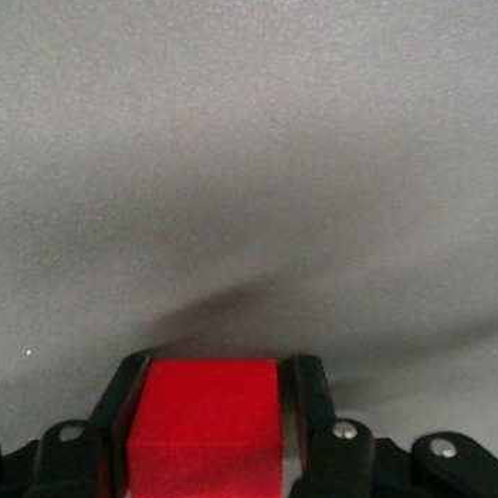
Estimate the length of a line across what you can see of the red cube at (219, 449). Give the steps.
Actual size ≈ 3.5 cm
Edge pixels: (125, 449), (283, 449)
Apparent size = 283 - 125 = 158 px
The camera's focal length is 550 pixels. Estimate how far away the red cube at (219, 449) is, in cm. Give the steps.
Distance = focal length * actual size / apparent size = 550 * 3.5 / 158 = 12.2 cm
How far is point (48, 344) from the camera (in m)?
0.14
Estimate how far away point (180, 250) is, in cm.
14.0
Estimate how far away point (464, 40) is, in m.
0.13
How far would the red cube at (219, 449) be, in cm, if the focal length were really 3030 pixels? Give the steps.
Distance = focal length * actual size / apparent size = 3030 * 3.5 / 158 = 67.1 cm
